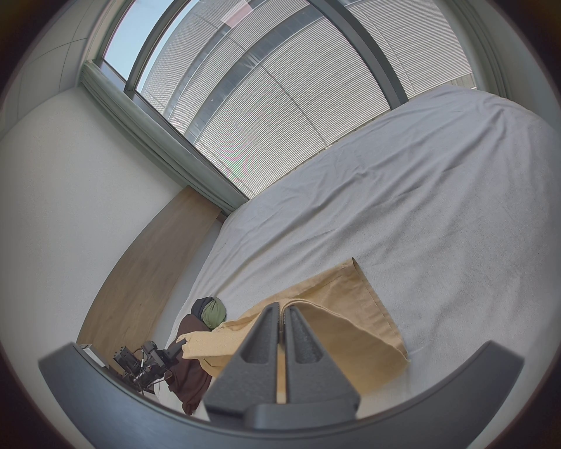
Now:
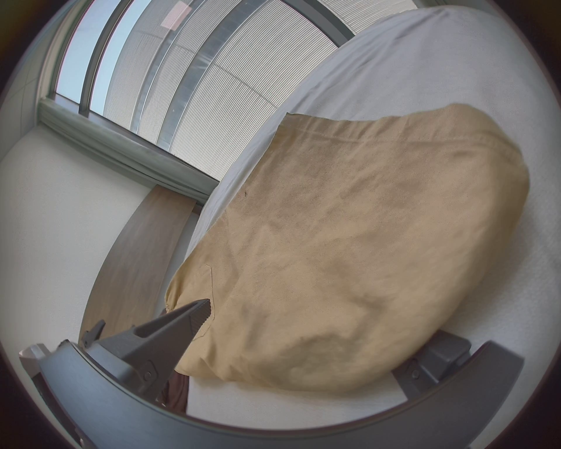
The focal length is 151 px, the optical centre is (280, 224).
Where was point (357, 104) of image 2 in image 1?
[385, 255]
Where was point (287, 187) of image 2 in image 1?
[326, 300]
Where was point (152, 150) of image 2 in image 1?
[191, 154]
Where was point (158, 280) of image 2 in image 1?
[174, 278]
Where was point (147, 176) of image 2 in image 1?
[181, 175]
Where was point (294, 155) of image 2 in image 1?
[335, 280]
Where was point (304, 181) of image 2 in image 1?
[336, 304]
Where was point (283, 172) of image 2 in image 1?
[326, 287]
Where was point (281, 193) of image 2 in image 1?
[322, 300]
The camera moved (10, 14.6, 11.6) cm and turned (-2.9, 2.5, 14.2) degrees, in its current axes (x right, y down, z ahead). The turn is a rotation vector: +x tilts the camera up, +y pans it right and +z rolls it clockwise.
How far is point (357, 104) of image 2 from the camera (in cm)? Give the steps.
Same point in image 1: (385, 255)
Lens distortion: too large to triangulate
Estimated depth ≈ 14.5 cm
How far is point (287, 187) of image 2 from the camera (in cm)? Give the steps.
Same point in image 1: (326, 300)
Lens distortion: too large to triangulate
Estimated depth ≈ 15.9 cm
